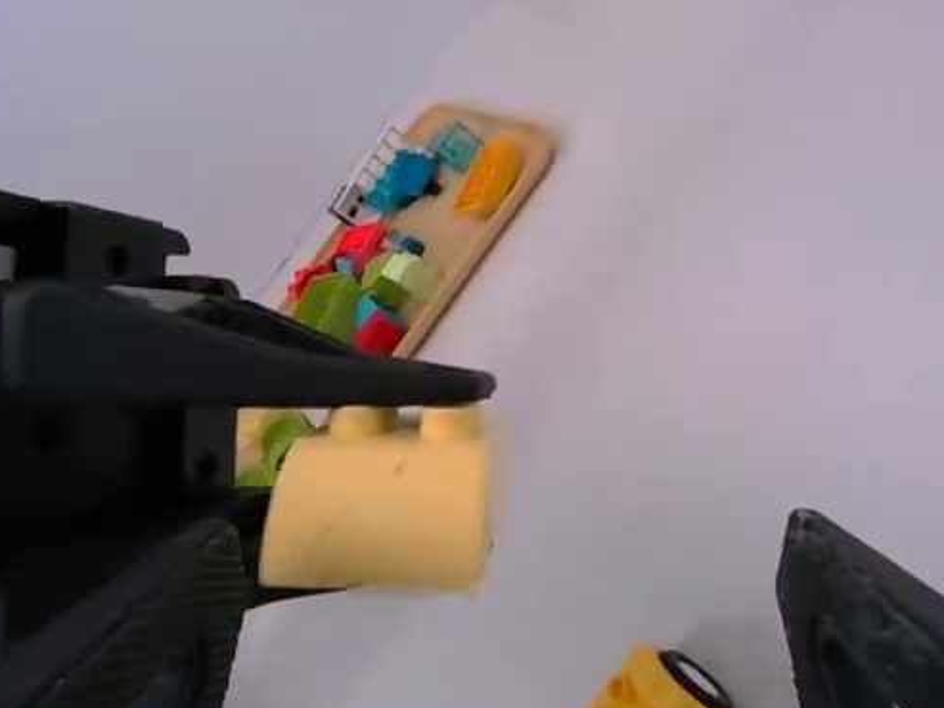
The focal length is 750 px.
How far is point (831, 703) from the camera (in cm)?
8.0
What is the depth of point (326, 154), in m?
0.82
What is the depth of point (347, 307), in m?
0.56
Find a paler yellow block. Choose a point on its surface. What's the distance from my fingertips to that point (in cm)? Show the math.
Where the fingertips would meet: pixel (507, 555), depth ≈ 9.5 cm
Paler yellow block: pixel (374, 506), depth ≈ 11.0 cm
Ahead = object depth - fingertip depth = 11.0 - 9.5 = 1.5 cm
Right of the fingertips ≈ -1.9 cm
Down from the fingertips ≈ -0.2 cm
Distance = √(ahead² + right² + down²) = √(1.5² + (-1.9)² + (-0.2)²) = 2.4 cm
